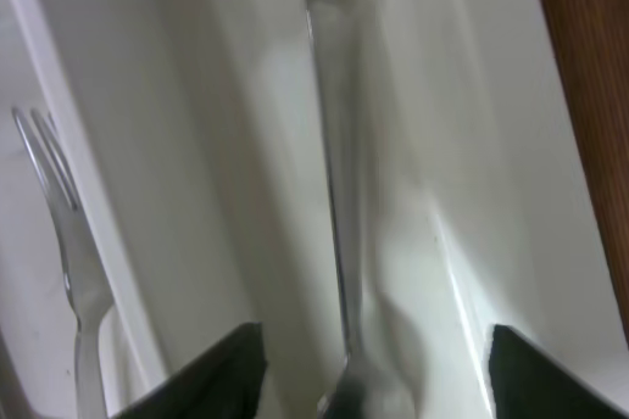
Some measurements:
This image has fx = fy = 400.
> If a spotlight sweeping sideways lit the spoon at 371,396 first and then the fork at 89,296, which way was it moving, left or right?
left
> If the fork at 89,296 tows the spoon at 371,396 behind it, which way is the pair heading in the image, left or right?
left
